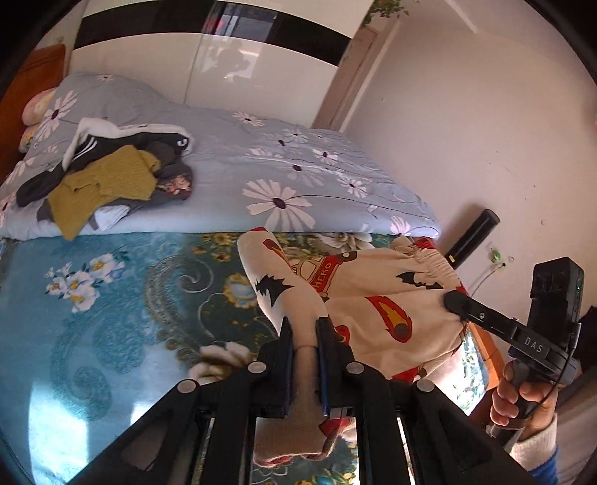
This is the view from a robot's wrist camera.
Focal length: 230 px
ok so the spot at (x=140, y=296) and the spot at (x=381, y=105), which one is further away from the camera in this shot

the spot at (x=381, y=105)

ok so the spot at (x=241, y=130) and the bed @ (x=111, y=299), which one is further away from the camera in this shot

the spot at (x=241, y=130)

ok so the spot at (x=424, y=134) and the spot at (x=135, y=247), which one is further away from the camera in this shot

the spot at (x=424, y=134)

how far between the bed @ (x=111, y=299) and the spot at (x=135, y=247)
Give it in centimeters.

13.8 cm

Tell me how far into the scene the spot at (x=107, y=275) sits, measured from the camera. Give it in centimeters.

34.8 cm

Guess how far the spot at (x=270, y=330) is from the lens. Give it in centimeters.

41.0 cm

